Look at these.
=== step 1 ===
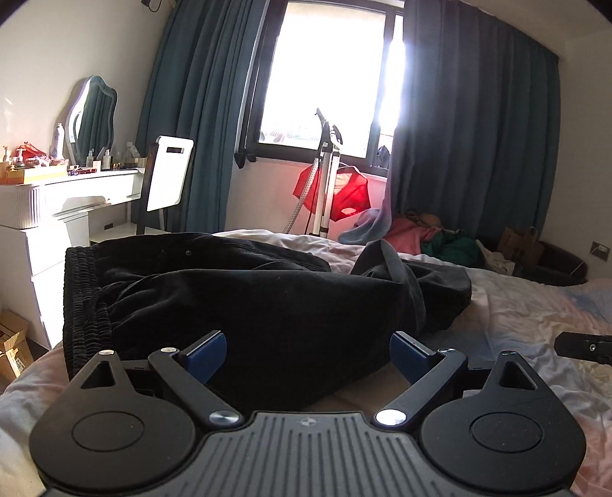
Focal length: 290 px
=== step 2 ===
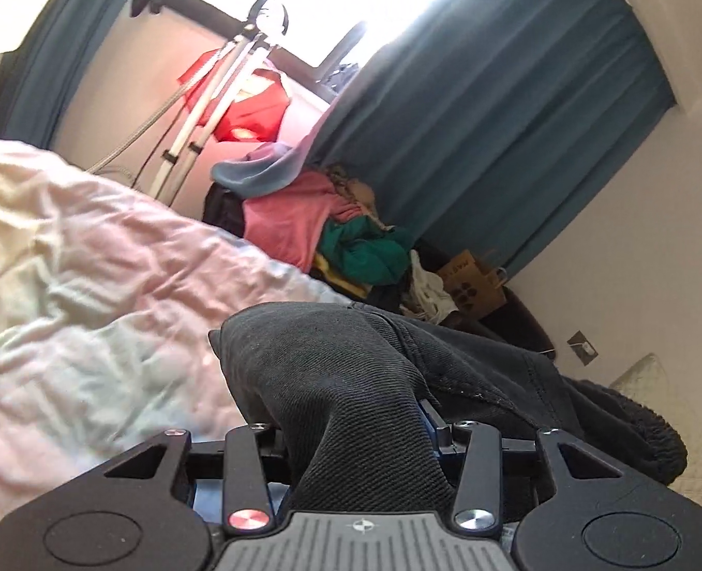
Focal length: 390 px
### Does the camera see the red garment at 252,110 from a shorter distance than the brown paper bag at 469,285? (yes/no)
yes

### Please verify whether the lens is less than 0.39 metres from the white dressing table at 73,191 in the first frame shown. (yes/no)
no

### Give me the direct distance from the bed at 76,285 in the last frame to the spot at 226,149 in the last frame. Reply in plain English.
A string stretched from the bed at 76,285 in the last frame to the spot at 226,149 in the last frame would measure 1.11 metres.

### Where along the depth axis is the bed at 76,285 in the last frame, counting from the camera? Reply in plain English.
The distance between the camera and the bed at 76,285 in the last frame comes out to 0.37 metres.

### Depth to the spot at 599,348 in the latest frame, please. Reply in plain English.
The camera is separated from the spot at 599,348 in the latest frame by 1.51 metres.

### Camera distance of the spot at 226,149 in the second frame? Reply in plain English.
The image puts the spot at 226,149 in the second frame at a depth of 1.34 metres.

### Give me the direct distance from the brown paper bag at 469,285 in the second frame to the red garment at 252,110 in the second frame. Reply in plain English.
The Euclidean distance from the brown paper bag at 469,285 in the second frame to the red garment at 252,110 in the second frame measures 1.26 metres.

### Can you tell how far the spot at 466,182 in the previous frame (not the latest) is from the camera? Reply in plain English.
The spot at 466,182 in the previous frame (not the latest) is at a depth of 1.69 metres.

